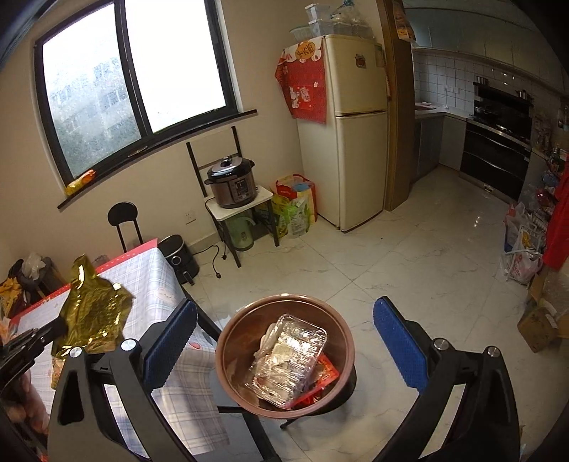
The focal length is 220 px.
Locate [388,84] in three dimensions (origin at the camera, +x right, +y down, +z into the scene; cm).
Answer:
(70.1, -101.4, 107.7)

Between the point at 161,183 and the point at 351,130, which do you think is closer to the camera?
the point at 351,130

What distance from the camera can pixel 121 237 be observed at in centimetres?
101.4

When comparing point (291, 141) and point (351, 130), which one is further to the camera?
point (291, 141)

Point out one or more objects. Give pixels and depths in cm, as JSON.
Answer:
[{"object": "brown bin", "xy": [285, 355], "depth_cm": 39.0}]

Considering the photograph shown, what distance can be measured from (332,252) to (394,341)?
142.1 centimetres

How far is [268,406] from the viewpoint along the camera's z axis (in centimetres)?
33.4

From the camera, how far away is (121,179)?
3.603 feet

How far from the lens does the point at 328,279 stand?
51.39 inches

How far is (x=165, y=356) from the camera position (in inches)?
2.82

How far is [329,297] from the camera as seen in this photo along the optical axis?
1208 mm

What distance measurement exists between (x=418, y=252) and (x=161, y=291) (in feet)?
4.973

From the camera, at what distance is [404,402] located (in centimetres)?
65.9

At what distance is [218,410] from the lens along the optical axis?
0.324m

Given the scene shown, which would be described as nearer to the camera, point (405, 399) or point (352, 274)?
point (405, 399)

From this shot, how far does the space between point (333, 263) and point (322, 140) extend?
0.803 metres

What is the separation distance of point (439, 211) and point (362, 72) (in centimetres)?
137.5

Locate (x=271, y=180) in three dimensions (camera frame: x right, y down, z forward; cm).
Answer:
(-10.0, -45.1, 173.3)
